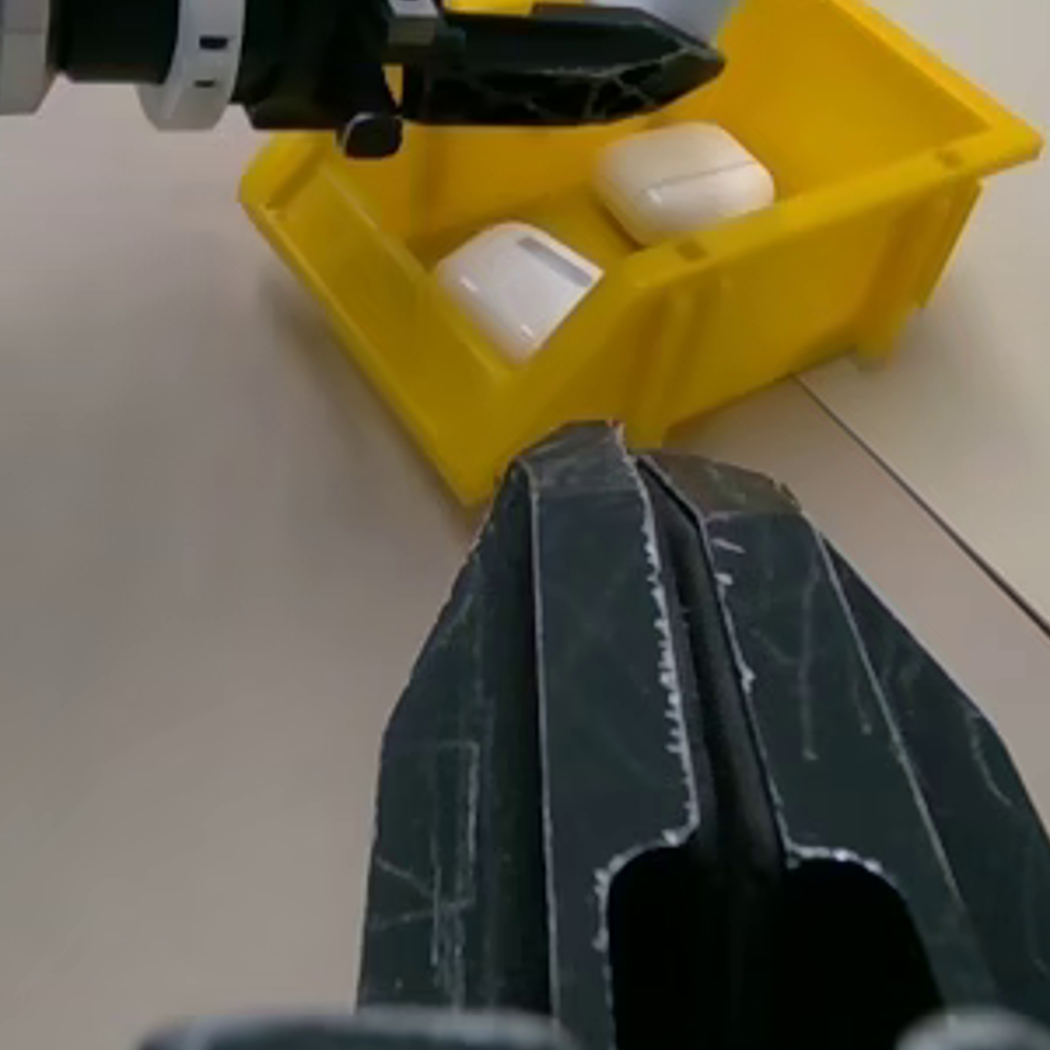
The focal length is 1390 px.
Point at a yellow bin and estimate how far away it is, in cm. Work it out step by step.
Location: (803, 302)
Edges: (344, 340), (974, 87)
Apparent size = √((974 - 344)² + (340 - 87)²) = 679 px
Real size ≈ 17.6 cm
Depth = focal length × real size / apparent size = 1390 × 17.6 / 679 = 36.0 cm
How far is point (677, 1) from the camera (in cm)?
32.0
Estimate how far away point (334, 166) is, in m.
0.35
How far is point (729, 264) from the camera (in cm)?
30.7
